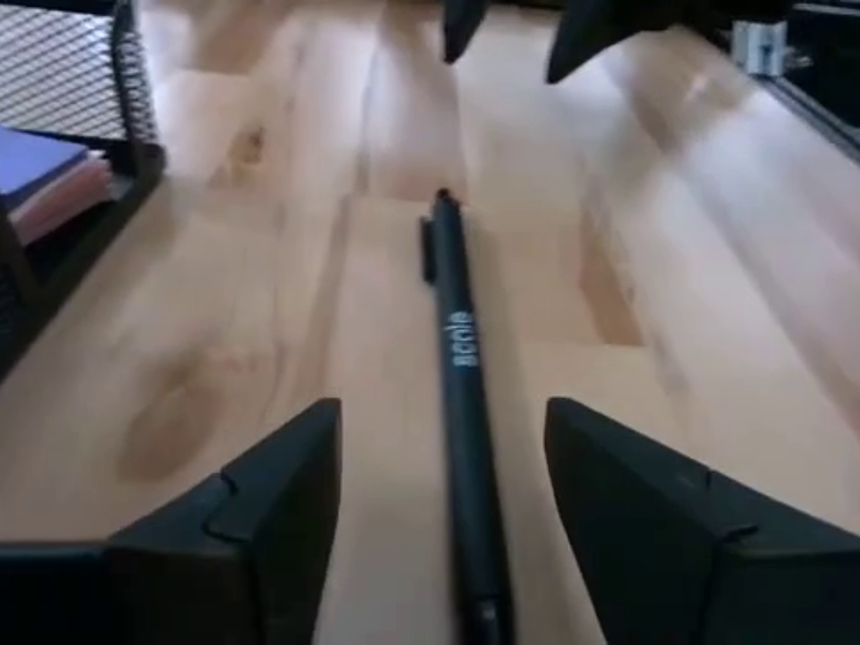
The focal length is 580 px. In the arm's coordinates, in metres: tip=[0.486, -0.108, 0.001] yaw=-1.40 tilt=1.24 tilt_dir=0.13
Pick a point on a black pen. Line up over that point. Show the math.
Black pen: at (481, 583)
Spot straight below the gripper: (444, 466)
Error right in the picture ≈ 0.005 m
Error up in the picture ≈ -0.024 m
Picture right, in the arm's axes = (cos(yaw), sin(yaw)) = (cos(-1.40), sin(-1.40)) = (0.170, -0.985)
Picture up, in the arm's axes = (-sin(yaw), cos(yaw)) = (0.985, 0.170)
Move = error right × picture right + error up × picture up = 0.005 × (0.170, -0.985) + (-0.024) × (0.985, 0.170) = (-0.023, -0.009) m
Goal = tip + move = (0.486, -0.108) + (-0.023, -0.009) = (0.463, -0.117) m
Distance to move = √((-0.023)² + (-0.009)²) = 0.025 m
Lined up before the move (within 0.02 m)? 0.025 ≥ 0.02, so no
